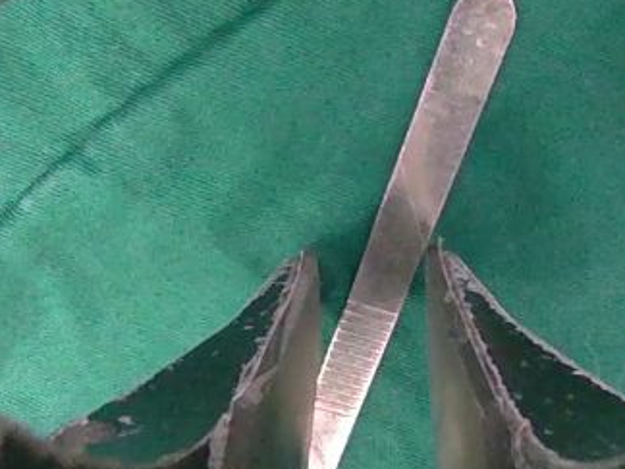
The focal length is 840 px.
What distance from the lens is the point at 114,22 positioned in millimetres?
139

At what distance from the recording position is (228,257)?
15.2 cm

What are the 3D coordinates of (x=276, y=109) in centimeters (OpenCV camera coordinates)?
(-0.6, -2.2, 14.3)

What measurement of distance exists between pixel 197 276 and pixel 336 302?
0.084 ft

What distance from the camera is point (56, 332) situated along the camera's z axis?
0.157m

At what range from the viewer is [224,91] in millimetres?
142

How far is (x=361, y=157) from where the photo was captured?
14.6cm

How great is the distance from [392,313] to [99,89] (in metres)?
0.065

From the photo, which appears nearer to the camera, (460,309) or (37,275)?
(460,309)

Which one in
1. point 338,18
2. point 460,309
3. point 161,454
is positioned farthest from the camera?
point 338,18

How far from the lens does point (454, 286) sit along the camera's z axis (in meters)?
0.121

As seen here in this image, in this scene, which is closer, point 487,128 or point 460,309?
point 460,309

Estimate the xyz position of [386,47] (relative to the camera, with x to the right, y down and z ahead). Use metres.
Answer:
(0.013, -0.032, 0.140)

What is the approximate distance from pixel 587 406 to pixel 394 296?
75mm

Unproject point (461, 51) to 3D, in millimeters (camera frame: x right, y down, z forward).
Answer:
(26, -31, 140)

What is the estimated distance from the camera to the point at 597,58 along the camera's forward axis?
14.1 centimetres

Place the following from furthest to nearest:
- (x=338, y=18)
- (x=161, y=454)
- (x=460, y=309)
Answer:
(x=338, y=18), (x=460, y=309), (x=161, y=454)

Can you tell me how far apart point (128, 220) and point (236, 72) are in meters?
0.033

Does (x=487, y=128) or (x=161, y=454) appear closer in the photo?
(x=161, y=454)

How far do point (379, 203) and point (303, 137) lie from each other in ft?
0.059

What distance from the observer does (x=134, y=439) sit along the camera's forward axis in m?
0.073

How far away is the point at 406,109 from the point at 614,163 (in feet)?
0.130

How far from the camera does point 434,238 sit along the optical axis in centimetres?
15.1
